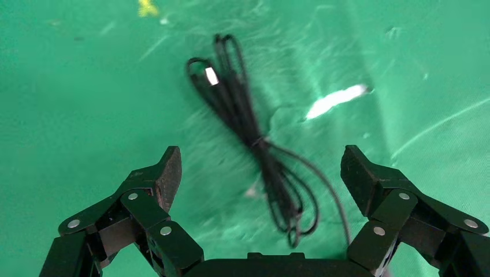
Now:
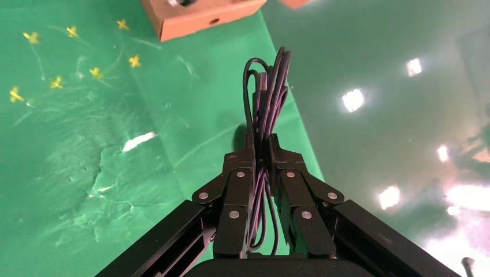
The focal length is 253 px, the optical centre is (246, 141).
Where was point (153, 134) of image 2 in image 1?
[362, 90]
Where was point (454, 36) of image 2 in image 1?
out of view
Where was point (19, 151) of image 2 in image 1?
[149, 104]
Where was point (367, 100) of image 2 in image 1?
out of view
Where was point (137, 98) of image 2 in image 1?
[340, 16]
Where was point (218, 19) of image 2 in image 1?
out of view
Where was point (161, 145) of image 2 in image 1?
[375, 111]
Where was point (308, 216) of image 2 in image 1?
on the gripper
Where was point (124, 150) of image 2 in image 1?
[309, 116]
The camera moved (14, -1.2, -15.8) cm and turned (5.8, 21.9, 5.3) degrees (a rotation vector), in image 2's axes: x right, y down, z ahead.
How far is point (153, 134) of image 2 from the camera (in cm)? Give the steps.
In image 1: (362, 90)
Lens distortion: small
Without the rotation = (362, 90) rotated by (-5.8, -21.9, -5.3) degrees = (254, 115)
Shift in x = 254 - 153 = 101 px
Pixels from centre = 254 - 246 = 8 px
Depth = (focal length * move right - pixels from centre * move ahead) / shift = (253 * 14 - 8 * (-15.8)) / 101 = (3542 - (-126.4)) / 101 = 3668.4 / 101 = 36.3 cm
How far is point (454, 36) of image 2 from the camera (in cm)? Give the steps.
In image 1: out of view, so can't triangulate
Estimated depth: about 78.6 cm
